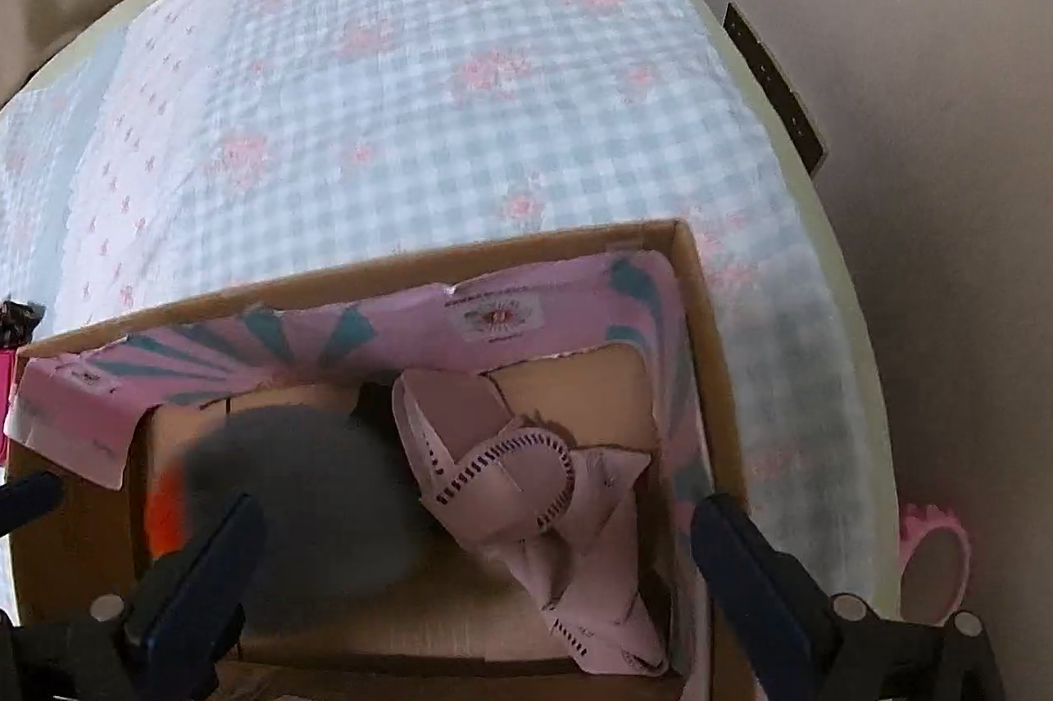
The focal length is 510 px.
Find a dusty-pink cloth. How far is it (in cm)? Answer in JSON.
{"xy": [548, 508], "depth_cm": 16.5}
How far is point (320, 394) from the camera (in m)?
0.214
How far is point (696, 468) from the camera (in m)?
0.119
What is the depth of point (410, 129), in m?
0.256
